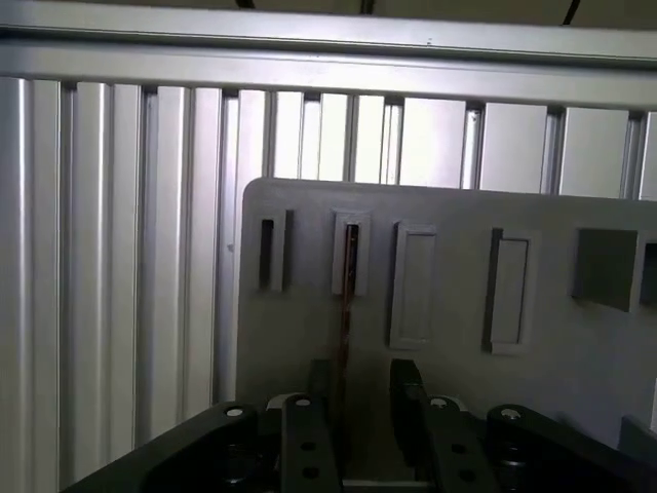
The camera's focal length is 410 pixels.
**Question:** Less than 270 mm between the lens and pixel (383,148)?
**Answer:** yes

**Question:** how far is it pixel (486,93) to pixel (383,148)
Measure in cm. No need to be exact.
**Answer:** The distance is about 6 cm.

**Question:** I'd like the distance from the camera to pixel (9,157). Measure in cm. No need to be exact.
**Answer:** 20 cm from the camera.

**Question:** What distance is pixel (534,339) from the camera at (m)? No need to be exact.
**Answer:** The camera is 0.20 m from pixel (534,339).

